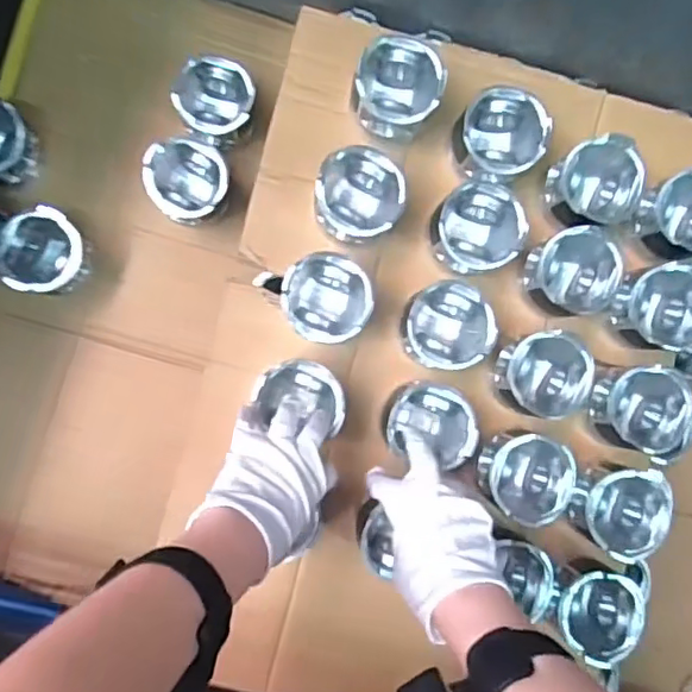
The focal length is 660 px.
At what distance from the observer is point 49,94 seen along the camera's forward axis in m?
0.72

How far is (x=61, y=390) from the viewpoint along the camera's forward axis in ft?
2.46

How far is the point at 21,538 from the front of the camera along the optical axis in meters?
0.74

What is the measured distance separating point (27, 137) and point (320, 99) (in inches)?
11.96

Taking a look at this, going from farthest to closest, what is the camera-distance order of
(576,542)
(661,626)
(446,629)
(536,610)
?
1. (661,626)
2. (576,542)
3. (536,610)
4. (446,629)

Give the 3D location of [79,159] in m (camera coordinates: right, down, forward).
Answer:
(-0.291, -0.203, 0.723)

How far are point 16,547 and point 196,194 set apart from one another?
441 mm

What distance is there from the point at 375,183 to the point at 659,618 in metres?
0.62

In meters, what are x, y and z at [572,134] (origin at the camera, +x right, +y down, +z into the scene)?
(0.231, -0.215, 0.677)

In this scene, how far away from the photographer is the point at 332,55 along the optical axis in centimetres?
66.3

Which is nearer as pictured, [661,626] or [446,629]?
[446,629]

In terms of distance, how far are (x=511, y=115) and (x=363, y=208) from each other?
6.58 inches

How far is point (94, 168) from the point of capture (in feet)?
2.39

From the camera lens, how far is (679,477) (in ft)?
2.71

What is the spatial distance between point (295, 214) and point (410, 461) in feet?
0.92

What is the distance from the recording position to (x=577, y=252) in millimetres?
669

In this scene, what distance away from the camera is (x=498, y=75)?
677 mm

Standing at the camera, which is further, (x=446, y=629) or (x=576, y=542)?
(x=576, y=542)

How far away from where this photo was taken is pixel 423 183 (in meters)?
0.68

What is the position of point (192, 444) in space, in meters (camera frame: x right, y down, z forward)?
(-0.157, 0.100, 0.679)

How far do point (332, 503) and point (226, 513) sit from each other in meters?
0.25

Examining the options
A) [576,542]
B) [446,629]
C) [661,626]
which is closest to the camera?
[446,629]

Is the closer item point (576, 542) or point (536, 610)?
point (536, 610)
